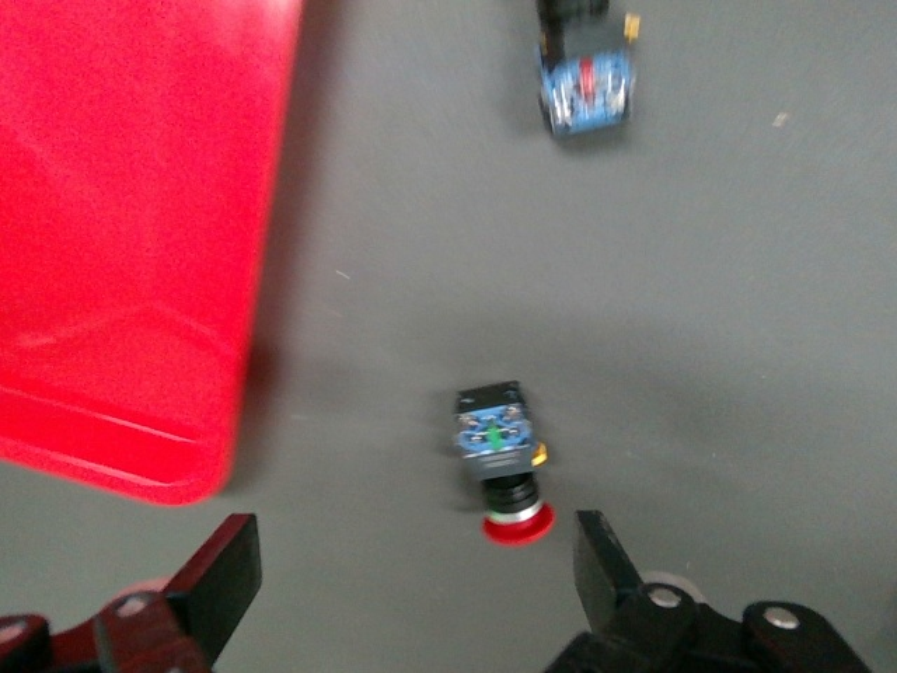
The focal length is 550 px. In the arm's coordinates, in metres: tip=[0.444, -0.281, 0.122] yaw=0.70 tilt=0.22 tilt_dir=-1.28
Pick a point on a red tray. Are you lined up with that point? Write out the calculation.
Red tray: at (142, 108)
Where the gripper would land: (453, 394)
Error right in the image ≈ -0.145 m
Error up in the image ≈ 0.142 m
Image right, in the arm's axes = (cos(yaw), sin(yaw)) = (cos(0.70), sin(0.70)) = (0.765, 0.644)
Image up, in the arm's axes = (-sin(yaw), cos(yaw)) = (-0.644, 0.765)
Move = error right × image right + error up × image up = -0.145 × (0.765, 0.644) + 0.142 × (-0.644, 0.765) = (-0.202, 0.015) m
New position = tip + move = (0.444, -0.281) + (-0.202, 0.015) = (0.242, -0.266) m
Length of the move = √((-0.202)² + 0.015²) = 0.203 m
Lined up (within 0.02 m)? 0.203 ≥ 0.02, so no
